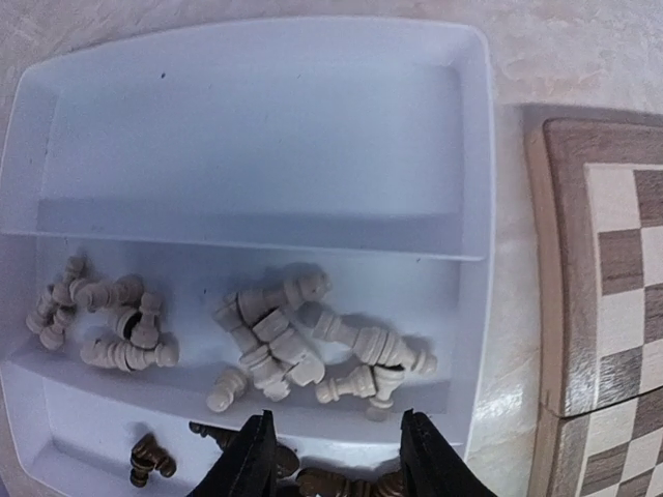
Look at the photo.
**How deep is the white plastic tray seen at (x=214, y=161) relative to the fingertips, in the gripper's pointing direction? A rough figure will do.**
12 cm

**Which way and how far, horizontally and vertically, to line the fingers up with the white plastic tray seen at (x=214, y=161)? A rough figure will do.**
6 cm to the left; 5 cm up

